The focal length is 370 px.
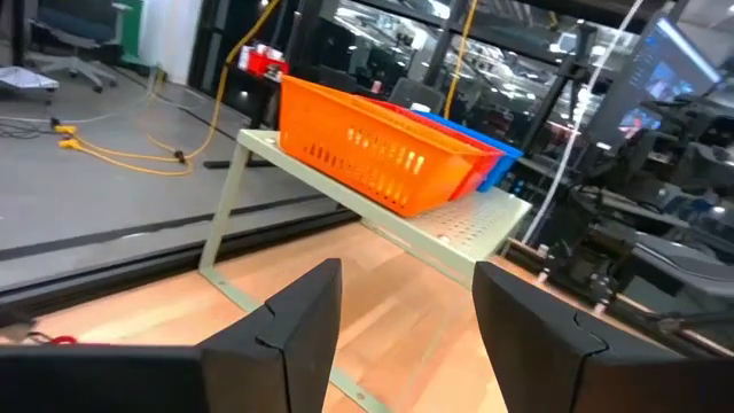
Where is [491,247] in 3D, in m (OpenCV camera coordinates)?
(0.102, 0.030, 0.311)

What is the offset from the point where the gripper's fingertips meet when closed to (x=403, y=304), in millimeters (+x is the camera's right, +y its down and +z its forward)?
(30, 96, 346)

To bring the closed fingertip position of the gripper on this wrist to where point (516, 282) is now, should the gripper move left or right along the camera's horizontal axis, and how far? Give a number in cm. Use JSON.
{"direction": "right", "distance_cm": 2.5}

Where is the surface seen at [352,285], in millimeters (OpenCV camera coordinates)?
(-22, 92, 460)

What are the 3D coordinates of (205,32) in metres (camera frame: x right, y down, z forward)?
(-1.799, -1.952, 4.028)

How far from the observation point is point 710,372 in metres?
0.039

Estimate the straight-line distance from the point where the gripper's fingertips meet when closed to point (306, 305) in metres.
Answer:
0.042

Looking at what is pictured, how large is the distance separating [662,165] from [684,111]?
4.66 inches

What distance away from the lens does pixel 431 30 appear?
328.3 cm

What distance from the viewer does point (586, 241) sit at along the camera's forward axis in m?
0.684

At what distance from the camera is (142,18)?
12.553 ft

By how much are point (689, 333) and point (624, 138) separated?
739 millimetres

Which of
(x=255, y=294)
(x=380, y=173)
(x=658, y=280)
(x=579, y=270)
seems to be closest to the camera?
(x=380, y=173)

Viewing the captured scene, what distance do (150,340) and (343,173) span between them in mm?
208

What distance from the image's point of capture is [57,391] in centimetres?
3.7

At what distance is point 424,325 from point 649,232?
1.375 m

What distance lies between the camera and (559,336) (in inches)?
2.55

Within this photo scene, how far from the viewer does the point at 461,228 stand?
0.327 meters

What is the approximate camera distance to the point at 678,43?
3.680ft

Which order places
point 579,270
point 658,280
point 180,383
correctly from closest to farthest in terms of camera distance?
point 180,383, point 579,270, point 658,280

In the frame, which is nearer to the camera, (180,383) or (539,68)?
(180,383)

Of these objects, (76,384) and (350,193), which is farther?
(350,193)

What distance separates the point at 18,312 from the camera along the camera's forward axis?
27.1cm

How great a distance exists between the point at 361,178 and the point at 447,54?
10.633 ft

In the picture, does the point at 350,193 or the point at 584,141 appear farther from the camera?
the point at 584,141

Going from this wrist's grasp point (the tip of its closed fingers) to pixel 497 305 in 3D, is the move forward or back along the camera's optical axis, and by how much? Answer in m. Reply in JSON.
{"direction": "back", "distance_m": 0.021}

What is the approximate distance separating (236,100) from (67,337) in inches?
160.65
